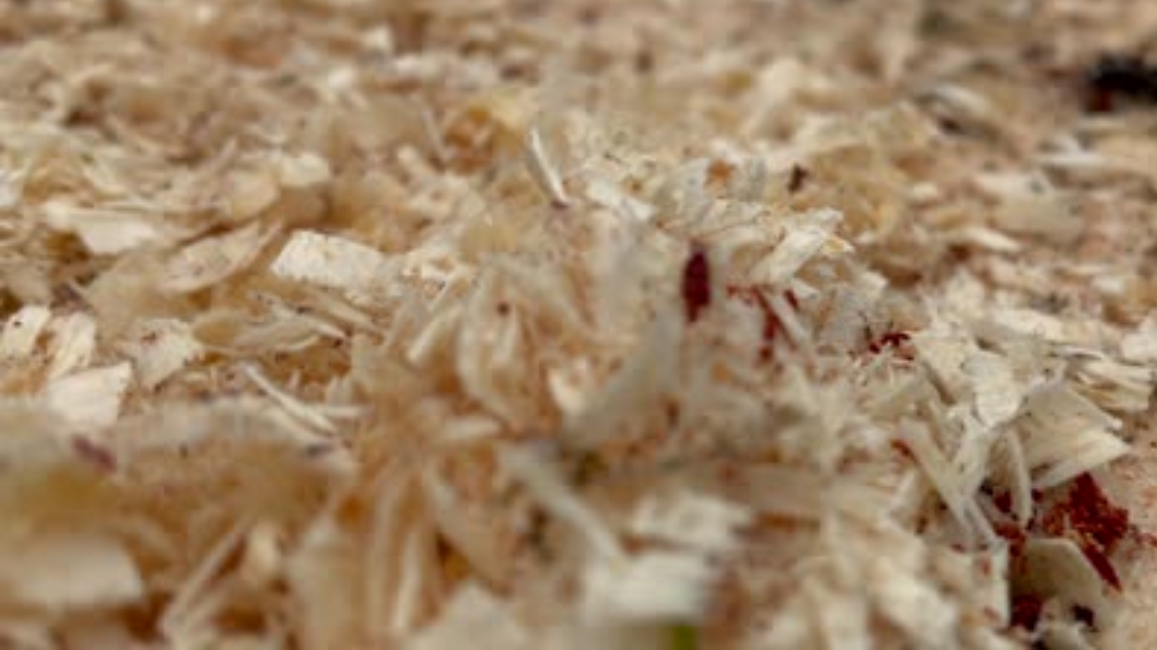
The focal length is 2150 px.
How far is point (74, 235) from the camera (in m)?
0.214
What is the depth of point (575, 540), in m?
0.161
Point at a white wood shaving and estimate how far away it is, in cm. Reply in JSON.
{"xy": [215, 259], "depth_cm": 21.0}
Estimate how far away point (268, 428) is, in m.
0.169
